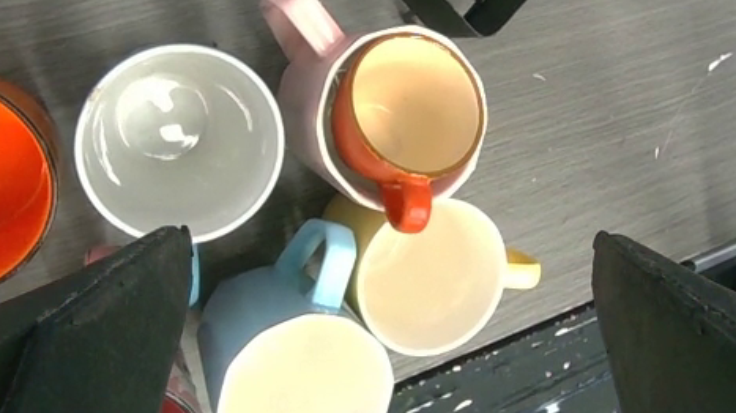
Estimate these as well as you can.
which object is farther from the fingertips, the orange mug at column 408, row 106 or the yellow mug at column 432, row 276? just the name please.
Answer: the yellow mug
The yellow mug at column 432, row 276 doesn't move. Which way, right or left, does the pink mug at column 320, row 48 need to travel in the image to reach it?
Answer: right
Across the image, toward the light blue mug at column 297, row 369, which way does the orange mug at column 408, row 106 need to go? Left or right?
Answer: left
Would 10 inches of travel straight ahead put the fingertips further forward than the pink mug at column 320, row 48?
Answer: yes
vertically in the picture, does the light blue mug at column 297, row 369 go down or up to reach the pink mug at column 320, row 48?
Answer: up
